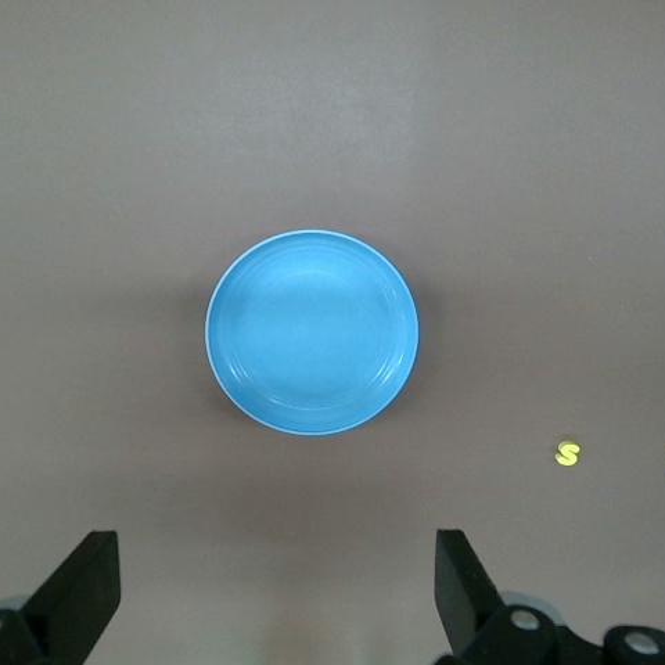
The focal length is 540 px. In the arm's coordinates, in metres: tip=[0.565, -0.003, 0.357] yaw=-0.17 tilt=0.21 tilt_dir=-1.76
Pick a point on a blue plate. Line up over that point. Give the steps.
Blue plate: pixel (311, 329)
Going straight down, the gripper lands at: (302, 294)
Gap right in the picture ≈ 0.007 m
Gap up in the picture ≈ -0.033 m
Picture right, in the arm's axes = (cos(yaw), sin(yaw)) = (cos(-0.17), sin(-0.17)) = (0.986, -0.169)
Picture up, in the arm's axes = (-sin(yaw), cos(yaw)) = (0.169, 0.986)
Move = gap right × picture right + gap up × picture up = 0.007 × (0.986, -0.169) + (-0.033) × (0.169, 0.986) = (0.001, -0.034) m
Goal = tip + move = (0.565, -0.003) + (0.001, -0.034) = (0.566, -0.037) m
Length of the move = √(0.001² + (-0.034)²) = 0.034 m
Lined up to begin with (within 0.02 m)? 0.034 ≥ 0.02, so no
